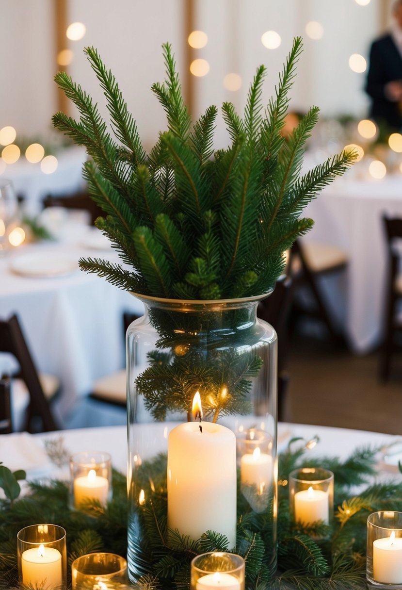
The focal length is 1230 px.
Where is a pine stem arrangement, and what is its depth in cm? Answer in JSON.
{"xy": [197, 188], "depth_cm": 138.9}
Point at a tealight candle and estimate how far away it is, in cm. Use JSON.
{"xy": [90, 478], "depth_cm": 170.6}
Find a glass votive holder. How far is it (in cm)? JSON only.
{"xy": [256, 467], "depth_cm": 153.4}
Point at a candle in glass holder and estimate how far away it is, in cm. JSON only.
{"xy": [311, 506], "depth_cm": 159.4}
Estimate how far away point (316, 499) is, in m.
1.60
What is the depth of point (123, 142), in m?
1.47
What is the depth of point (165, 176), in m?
1.46
